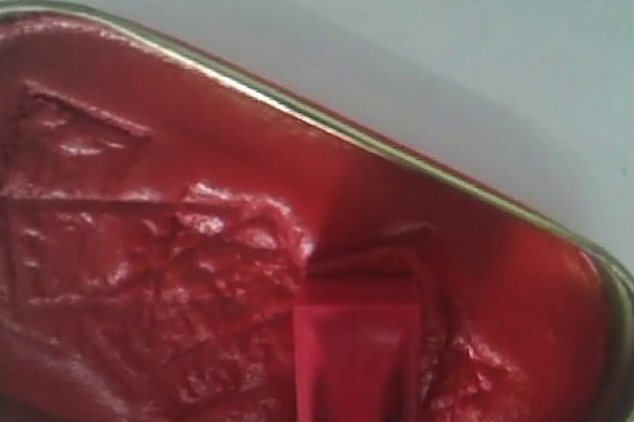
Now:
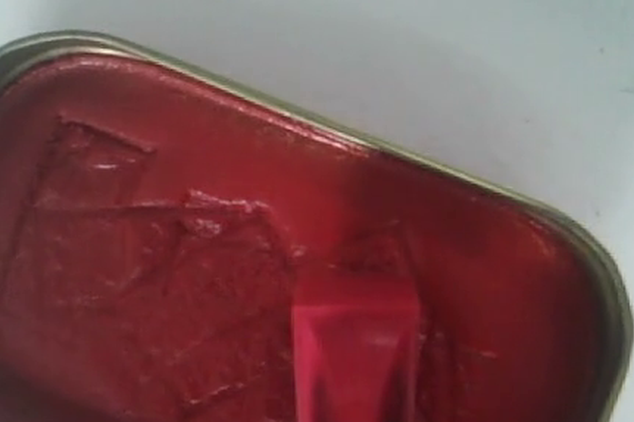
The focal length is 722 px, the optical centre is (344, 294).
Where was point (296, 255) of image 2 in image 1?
[303, 257]
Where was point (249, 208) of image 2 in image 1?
[254, 206]
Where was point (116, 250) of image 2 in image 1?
[100, 247]
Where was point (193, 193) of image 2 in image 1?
[191, 187]
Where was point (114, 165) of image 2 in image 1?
[97, 150]
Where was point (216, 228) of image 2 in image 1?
[217, 226]
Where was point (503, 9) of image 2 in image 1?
out of view
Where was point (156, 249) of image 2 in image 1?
[146, 246]
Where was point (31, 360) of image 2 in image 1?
[2, 366]
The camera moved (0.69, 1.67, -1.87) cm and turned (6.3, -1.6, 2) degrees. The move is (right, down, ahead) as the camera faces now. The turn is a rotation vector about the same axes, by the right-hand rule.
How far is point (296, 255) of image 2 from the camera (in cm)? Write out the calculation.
In image 1: (303, 257)
Lens distortion: small
Corrected for the turn = (303, 257) rotated by (-6.3, 1.6, -2) degrees = (323, 338)
Parallax in y = 338 − 255 = 83 px
Pixels from centre = 338 − 294 = 44 px
Depth = (focal length × move down − pixels from centre × move ahead) ÷ parallax = (722 × 1.67 − 44 × (-1.87)) ÷ 83 = (1205.74 − (-82.28)) ÷ 83 = 1288.02 ÷ 83 = 15.5 cm
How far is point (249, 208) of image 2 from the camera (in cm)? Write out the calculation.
In image 1: (254, 206)
Lens distortion: small
Corrected for the turn = (254, 206) rotated by (-6.3, 1.6, -2) degrees = (273, 289)
Parallax in y = 289 − 208 = 81 px
Pixels from centre = 289 − 294 = -5 px
Depth = (focal length × move down − pixels from centre × move ahead) ÷ parallax = (722 × 1.67 − (-5) × (-1.87)) ÷ 81 = (1205.74 − 9.35) ÷ 81 = 1196.39 ÷ 81 = 14.8 cm
